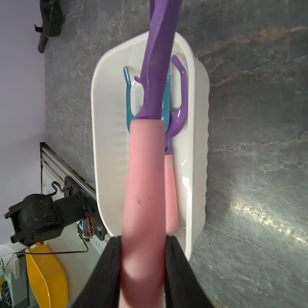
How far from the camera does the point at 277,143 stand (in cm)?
17.5

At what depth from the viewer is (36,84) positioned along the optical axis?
1.669ft

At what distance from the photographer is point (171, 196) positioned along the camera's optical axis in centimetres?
23.6

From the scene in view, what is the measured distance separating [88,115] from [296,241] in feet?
1.229

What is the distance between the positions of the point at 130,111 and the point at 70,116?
0.249 meters

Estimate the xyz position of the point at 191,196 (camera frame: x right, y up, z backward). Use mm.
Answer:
(33, -36, -163)

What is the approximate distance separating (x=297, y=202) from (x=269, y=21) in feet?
0.520

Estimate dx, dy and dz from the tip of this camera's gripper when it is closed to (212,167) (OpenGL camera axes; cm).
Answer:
(7.7, 3.4, -12.0)

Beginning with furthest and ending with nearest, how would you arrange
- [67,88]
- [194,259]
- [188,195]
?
[67,88] → [194,259] → [188,195]

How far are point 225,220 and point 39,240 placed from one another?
1.123ft

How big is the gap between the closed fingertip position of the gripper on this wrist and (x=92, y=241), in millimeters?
399

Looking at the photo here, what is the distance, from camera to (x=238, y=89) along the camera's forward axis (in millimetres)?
188

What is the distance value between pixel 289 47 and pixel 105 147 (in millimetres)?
232

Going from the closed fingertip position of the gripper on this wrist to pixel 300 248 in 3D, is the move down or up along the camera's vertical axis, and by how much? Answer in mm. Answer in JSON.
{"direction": "down", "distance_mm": 35}

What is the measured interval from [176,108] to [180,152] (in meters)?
0.055

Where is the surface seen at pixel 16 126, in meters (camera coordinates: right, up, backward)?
(-0.435, 0.081, -0.509)

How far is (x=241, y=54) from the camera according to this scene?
0.183m

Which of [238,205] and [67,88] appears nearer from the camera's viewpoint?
[238,205]

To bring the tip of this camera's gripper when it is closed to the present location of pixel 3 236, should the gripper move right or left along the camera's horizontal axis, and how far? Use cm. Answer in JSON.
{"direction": "left", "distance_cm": 26.2}

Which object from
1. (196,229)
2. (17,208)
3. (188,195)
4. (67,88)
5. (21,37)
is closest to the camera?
(188,195)

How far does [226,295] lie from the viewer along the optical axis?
229 mm

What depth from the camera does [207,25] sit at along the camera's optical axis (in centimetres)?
19.8

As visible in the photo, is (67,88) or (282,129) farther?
(67,88)

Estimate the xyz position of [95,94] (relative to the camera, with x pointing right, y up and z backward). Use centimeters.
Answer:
(-8.4, 8.0, -23.8)

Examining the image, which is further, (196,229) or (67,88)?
(67,88)

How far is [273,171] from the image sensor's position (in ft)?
0.593

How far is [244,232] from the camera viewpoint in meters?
0.205
